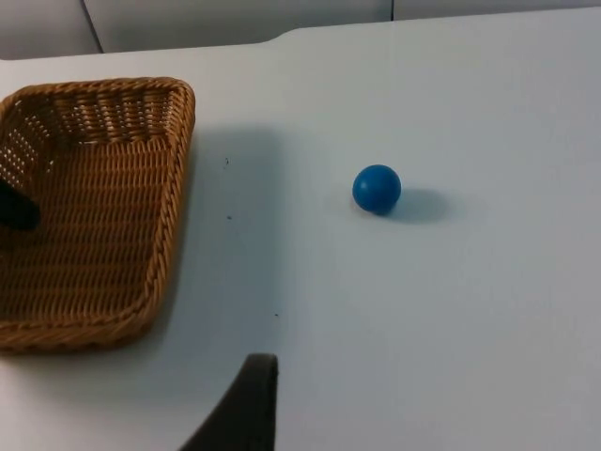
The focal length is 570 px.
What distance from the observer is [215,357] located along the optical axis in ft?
1.402

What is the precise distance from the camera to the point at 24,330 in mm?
413

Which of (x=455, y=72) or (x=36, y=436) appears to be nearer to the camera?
(x=36, y=436)

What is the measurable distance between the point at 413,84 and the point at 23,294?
43.2 cm

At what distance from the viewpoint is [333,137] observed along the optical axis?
1.878ft

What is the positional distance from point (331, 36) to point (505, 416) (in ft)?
1.586

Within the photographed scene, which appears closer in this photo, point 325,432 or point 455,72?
point 325,432

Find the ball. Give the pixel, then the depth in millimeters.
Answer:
(377, 188), 484 millimeters

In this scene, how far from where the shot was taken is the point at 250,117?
603mm

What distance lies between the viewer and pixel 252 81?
0.645 metres

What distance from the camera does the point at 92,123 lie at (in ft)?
1.876

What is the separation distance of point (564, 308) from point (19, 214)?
17.39 inches

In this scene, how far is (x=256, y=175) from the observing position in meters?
0.548

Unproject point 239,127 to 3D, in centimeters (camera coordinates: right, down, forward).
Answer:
(-6.2, -11.9, 59.6)

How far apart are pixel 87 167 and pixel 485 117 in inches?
15.57

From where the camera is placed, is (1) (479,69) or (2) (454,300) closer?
(2) (454,300)

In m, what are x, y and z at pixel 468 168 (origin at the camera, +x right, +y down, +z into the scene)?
(0.155, -0.067, 0.528)

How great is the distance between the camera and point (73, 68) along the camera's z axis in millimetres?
693

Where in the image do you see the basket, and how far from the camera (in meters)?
(84, 208), 0.531 meters
